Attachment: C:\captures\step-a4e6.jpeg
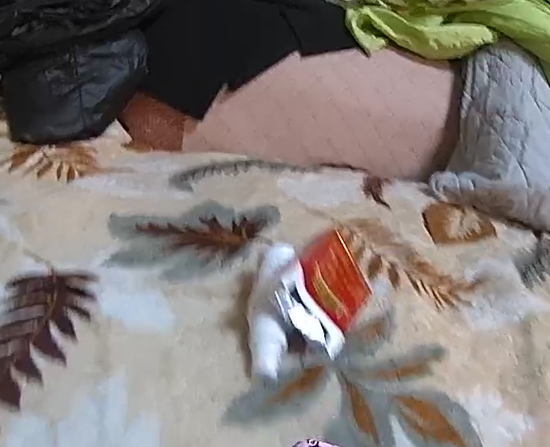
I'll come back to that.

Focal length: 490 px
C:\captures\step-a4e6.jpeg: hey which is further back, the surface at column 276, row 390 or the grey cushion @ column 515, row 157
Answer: The grey cushion @ column 515, row 157 is the farther one.
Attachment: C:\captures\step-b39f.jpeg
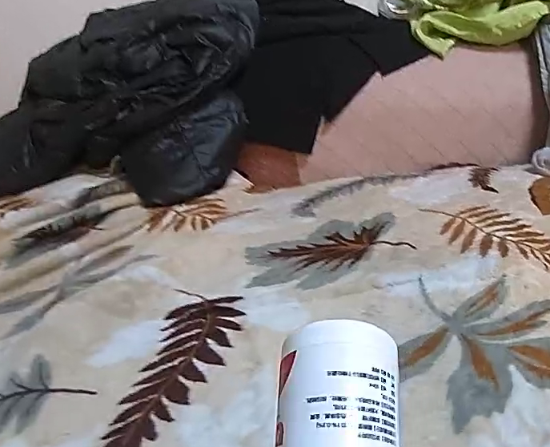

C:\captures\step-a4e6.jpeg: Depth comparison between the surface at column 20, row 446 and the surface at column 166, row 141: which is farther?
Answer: The surface at column 166, row 141, by depth.
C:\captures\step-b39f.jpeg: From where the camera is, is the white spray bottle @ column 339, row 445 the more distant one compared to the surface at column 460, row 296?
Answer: nope
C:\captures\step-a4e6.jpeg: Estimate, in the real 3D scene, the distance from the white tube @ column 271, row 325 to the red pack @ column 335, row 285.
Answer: About 2.2in, straight-line.
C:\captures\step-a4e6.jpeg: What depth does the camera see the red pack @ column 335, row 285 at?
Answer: Close to 12.2in.
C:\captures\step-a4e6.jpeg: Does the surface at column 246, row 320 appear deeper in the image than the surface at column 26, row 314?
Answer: yep
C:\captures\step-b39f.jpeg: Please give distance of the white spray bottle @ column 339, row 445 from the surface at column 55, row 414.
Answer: The distance is about 9.7in.
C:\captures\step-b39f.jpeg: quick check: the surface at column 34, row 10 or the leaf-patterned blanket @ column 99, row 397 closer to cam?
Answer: The leaf-patterned blanket @ column 99, row 397 is in front.
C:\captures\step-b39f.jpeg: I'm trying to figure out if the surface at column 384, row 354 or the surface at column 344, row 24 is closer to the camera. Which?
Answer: The closer one is the surface at column 384, row 354.
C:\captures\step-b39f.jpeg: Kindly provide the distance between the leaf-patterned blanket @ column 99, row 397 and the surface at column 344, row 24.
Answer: Roughly 26.2in.
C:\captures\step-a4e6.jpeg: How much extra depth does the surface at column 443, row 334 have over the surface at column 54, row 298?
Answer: The surface at column 443, row 334 is 2.3in farther back.
